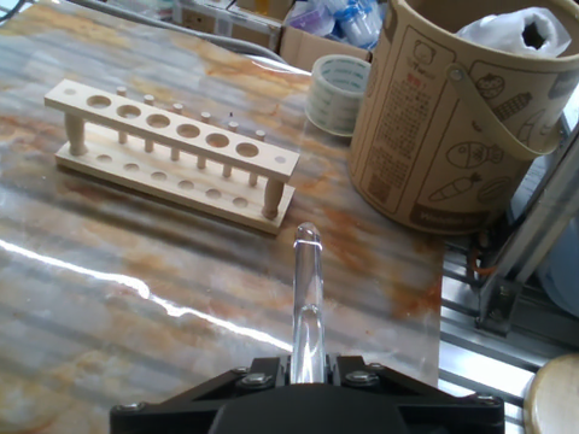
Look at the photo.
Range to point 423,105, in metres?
Approximately 0.496 meters
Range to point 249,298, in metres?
Approximately 0.494 meters
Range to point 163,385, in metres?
Approximately 0.426 meters
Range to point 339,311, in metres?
Approximately 0.501 meters
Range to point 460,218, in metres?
Approximately 0.571 meters
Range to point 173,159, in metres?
Approximately 0.588 meters
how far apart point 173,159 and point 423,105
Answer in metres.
Approximately 0.268 meters
